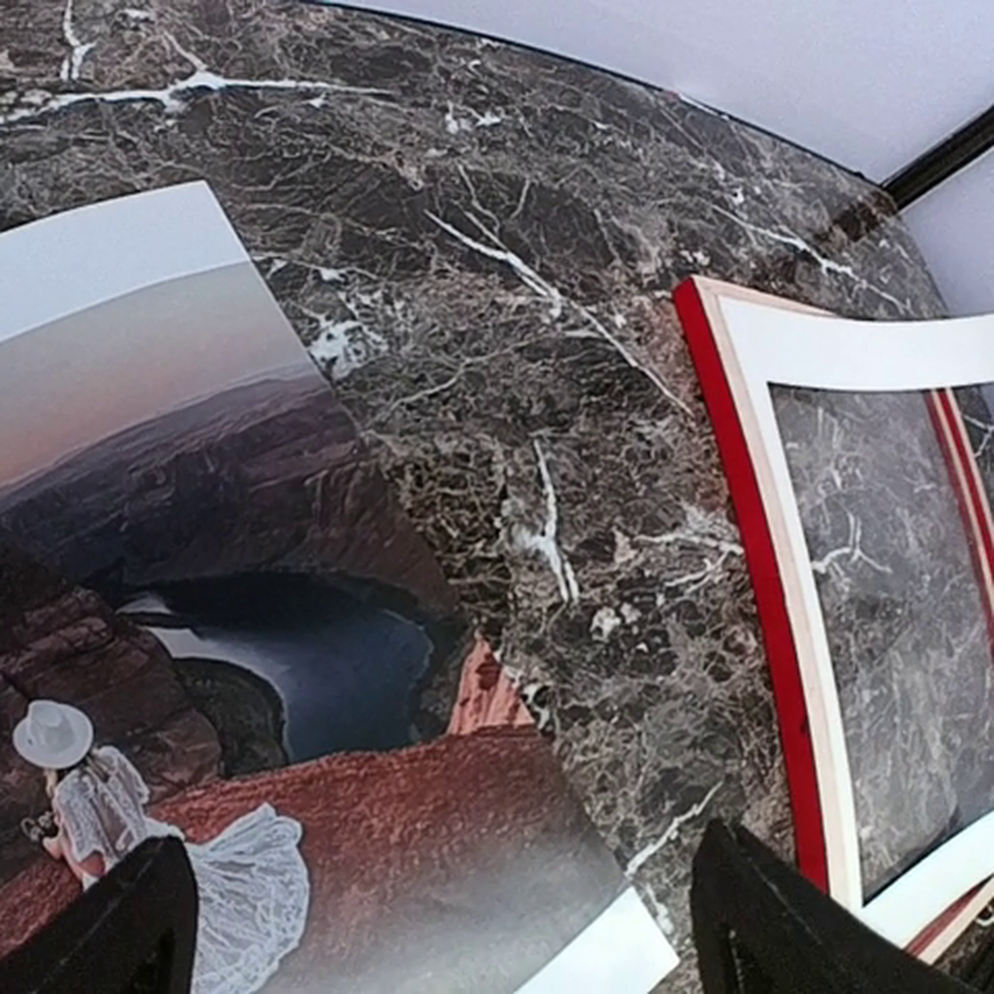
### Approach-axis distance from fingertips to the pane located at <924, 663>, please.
25.2 centimetres.

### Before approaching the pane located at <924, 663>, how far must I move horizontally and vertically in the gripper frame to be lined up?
Right by 33.0 centimetres and down by 17.3 centimetres.

